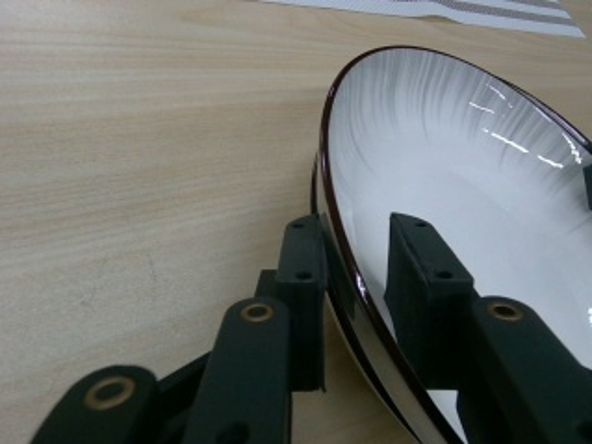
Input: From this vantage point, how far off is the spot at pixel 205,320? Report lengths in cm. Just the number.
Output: 13.2
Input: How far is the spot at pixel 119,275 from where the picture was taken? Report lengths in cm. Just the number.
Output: 12.9
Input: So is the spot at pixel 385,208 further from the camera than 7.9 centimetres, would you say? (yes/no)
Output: Yes.
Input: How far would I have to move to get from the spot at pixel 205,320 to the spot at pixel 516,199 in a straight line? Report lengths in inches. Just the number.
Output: 6.2
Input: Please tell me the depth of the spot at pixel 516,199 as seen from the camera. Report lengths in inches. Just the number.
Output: 7.6
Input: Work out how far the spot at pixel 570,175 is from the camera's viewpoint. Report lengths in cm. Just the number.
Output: 19.2
